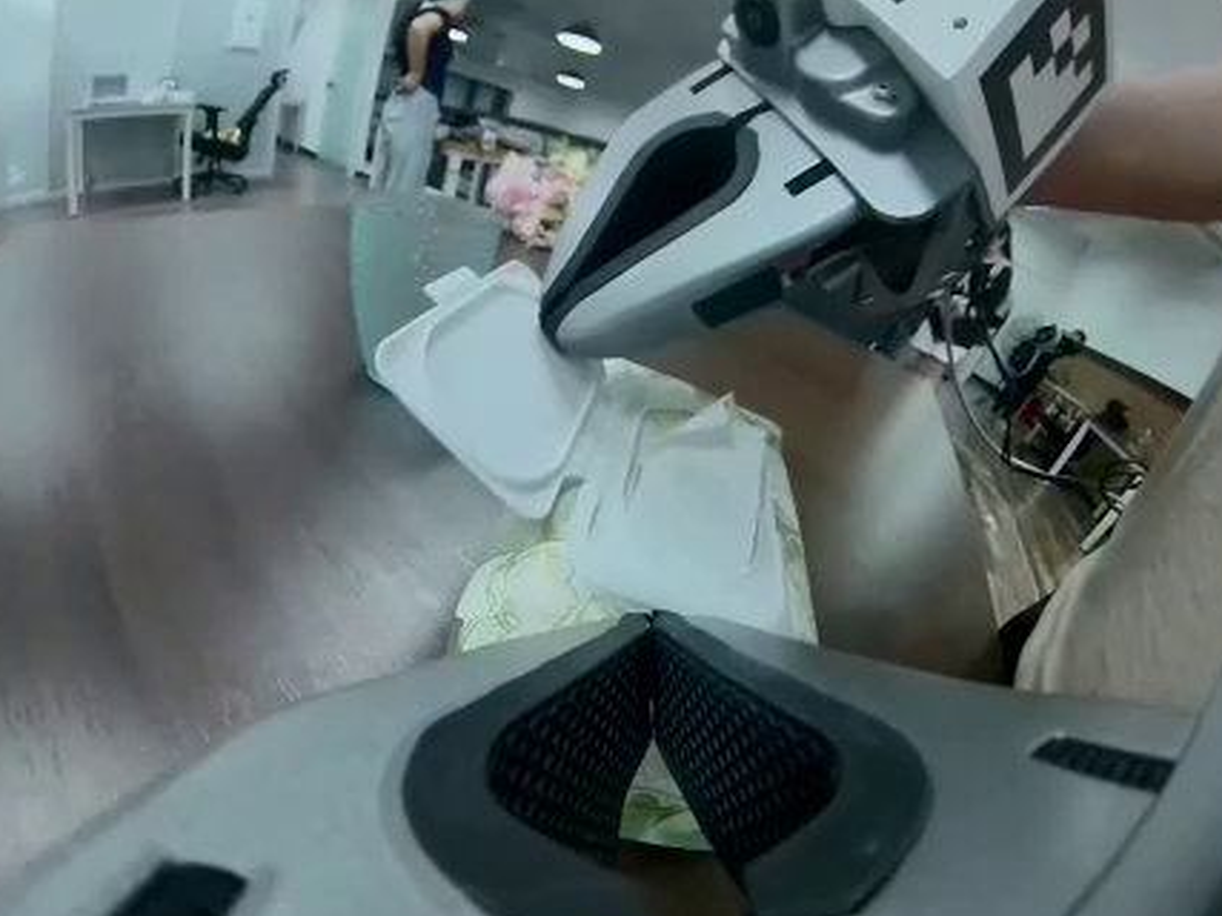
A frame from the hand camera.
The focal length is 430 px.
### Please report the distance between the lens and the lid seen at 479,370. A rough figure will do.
Roughly 12 centimeters.

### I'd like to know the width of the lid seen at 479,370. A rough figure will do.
Roughly 6 centimeters.

